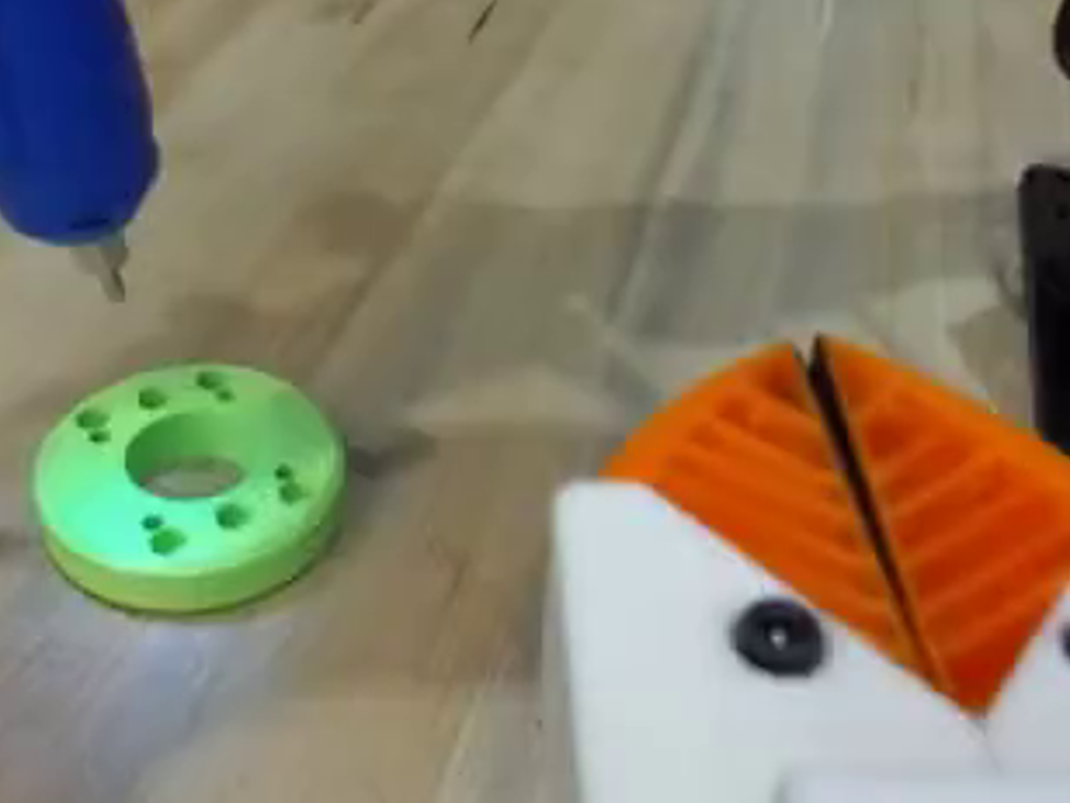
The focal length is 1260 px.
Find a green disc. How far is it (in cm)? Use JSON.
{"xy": [192, 457], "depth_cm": 38.7}
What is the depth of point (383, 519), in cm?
38.2
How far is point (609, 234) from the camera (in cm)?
51.8
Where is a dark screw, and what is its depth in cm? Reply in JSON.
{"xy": [779, 644], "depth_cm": 12.0}
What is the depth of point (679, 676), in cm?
11.6
